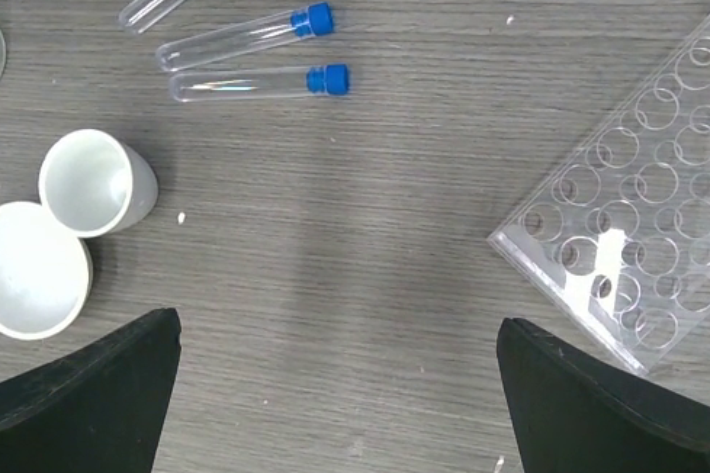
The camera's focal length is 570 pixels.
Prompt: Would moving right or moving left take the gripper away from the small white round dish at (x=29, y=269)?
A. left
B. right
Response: B

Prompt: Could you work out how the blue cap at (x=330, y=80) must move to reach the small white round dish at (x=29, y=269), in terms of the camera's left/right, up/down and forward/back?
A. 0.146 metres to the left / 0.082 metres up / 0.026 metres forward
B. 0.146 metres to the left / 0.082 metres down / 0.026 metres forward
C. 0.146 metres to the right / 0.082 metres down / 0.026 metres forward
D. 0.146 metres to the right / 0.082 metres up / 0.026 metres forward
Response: B

